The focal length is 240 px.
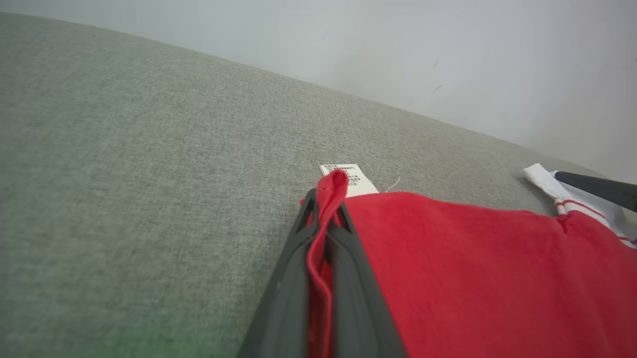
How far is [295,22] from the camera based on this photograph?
0.323 meters

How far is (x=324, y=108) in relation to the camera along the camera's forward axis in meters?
0.199

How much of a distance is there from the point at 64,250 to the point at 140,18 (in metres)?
0.365

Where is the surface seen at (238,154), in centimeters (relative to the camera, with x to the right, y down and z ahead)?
(-4.0, -1.9, 12.3)

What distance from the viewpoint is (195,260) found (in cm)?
8.3

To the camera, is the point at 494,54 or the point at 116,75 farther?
the point at 494,54

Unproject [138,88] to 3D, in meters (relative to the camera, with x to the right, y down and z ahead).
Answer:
(-0.105, -0.062, 0.137)

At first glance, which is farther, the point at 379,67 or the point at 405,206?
the point at 379,67

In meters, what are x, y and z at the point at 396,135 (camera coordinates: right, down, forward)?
(0.069, -0.049, 0.208)

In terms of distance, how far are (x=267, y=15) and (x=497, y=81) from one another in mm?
410

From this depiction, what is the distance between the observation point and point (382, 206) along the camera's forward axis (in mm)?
127

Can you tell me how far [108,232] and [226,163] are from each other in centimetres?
5.4

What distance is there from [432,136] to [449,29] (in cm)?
23.6

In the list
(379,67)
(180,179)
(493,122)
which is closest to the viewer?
(180,179)

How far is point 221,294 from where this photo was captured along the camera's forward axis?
3.10 inches

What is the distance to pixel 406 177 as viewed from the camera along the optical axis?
0.163m

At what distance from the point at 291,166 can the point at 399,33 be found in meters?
0.341

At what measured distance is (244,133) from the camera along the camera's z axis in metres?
0.137

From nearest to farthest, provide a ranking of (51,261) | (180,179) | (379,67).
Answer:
1. (51,261)
2. (180,179)
3. (379,67)

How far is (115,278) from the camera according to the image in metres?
0.071

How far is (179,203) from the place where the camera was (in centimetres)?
9.4

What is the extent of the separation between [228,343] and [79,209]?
0.069 meters

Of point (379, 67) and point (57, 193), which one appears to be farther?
point (379, 67)
